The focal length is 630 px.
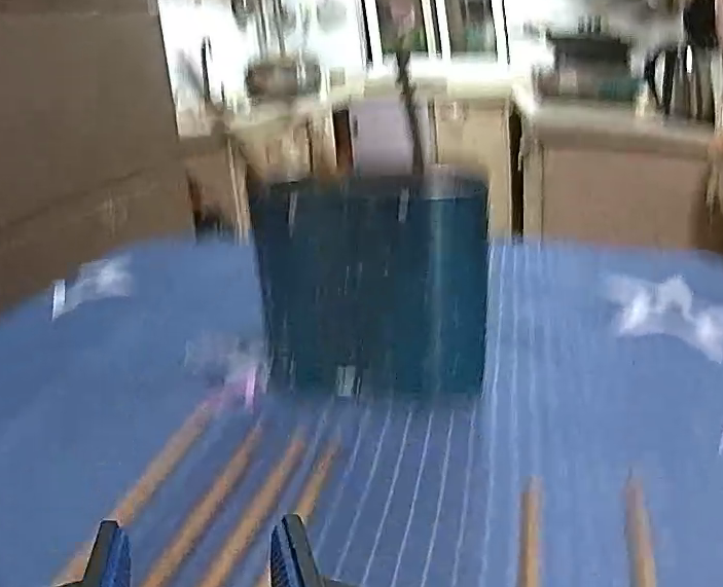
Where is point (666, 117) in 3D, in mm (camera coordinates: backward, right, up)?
(-1502, 830, 471)

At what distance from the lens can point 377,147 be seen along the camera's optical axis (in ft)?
9.77

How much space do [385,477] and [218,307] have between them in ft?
0.96

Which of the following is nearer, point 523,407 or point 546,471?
point 546,471

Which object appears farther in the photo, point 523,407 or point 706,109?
point 706,109

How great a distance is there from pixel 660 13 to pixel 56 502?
2261 mm

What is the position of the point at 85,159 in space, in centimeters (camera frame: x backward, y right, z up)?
(-96.1, -44.1, 23.1)

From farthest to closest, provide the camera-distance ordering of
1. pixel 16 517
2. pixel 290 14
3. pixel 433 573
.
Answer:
pixel 290 14
pixel 16 517
pixel 433 573

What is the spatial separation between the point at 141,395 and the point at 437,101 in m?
2.68

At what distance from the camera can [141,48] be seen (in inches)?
43.25

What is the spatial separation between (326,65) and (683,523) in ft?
10.88

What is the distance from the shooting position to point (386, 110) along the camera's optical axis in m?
2.95

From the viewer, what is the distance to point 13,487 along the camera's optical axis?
31.4 cm

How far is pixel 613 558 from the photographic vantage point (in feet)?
0.84

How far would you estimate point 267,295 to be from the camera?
1.319ft

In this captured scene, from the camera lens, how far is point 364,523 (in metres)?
0.29

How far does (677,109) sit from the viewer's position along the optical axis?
1472 millimetres

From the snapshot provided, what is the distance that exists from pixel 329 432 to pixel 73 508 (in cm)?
15.3

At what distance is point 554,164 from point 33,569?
144.1 centimetres

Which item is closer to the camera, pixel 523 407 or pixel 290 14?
pixel 523 407

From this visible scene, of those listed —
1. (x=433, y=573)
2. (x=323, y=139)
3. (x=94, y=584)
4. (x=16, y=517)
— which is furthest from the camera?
(x=323, y=139)

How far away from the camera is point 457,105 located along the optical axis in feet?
9.33

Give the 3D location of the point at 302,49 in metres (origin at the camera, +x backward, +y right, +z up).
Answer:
(-3.270, -0.258, 1.322)
